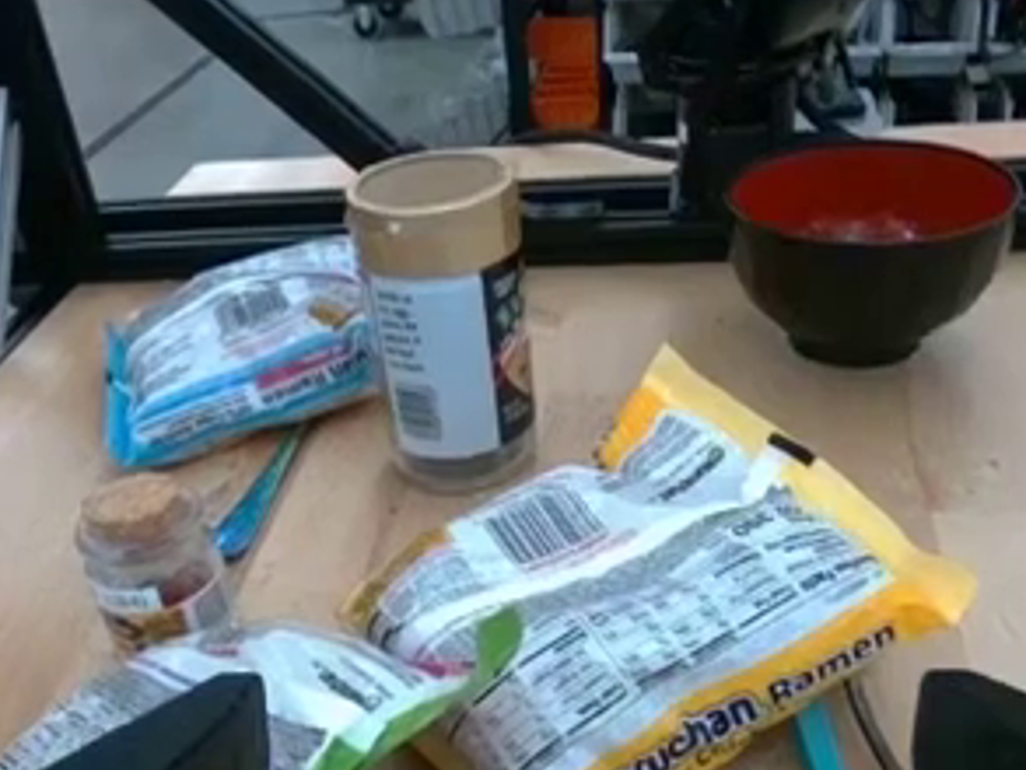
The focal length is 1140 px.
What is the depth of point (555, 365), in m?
0.501
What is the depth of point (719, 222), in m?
0.558
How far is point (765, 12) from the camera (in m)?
0.485
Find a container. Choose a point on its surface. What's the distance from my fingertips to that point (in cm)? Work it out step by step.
Where the fingertips would meet: at (589, 713), depth ≈ 10.9 cm
Container: at (439, 197), depth ≈ 38.2 cm
Ahead = object depth - fingertip depth = 38.2 - 10.9 = 27.3 cm
Right of the fingertips ≈ -2.4 cm
Down from the fingertips ≈ -12.8 cm
Total distance = sqrt(ahead^2 + right^2 + down^2) = sqrt(27.3^2 + (-2.4)^2 + (-12.8)^2) = 30.2 cm
